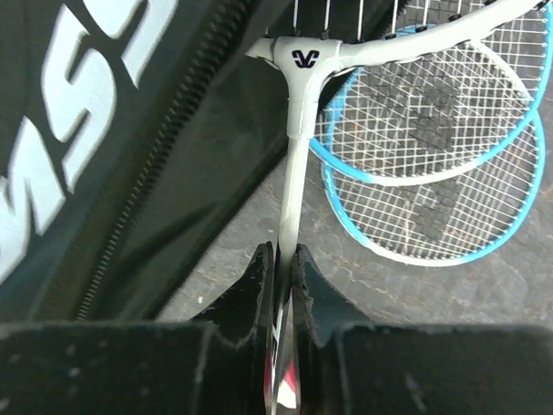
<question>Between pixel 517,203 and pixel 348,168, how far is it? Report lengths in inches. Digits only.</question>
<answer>8.3</answer>
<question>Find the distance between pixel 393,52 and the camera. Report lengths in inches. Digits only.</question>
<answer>4.0</answer>
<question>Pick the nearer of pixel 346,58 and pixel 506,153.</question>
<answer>pixel 346,58</answer>
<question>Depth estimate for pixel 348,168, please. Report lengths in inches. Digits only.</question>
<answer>11.8</answer>
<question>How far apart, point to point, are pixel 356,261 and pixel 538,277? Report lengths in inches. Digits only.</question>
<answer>9.4</answer>
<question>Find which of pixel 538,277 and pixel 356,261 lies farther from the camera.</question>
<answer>pixel 538,277</answer>
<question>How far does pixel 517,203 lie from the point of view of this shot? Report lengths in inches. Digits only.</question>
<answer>15.3</answer>
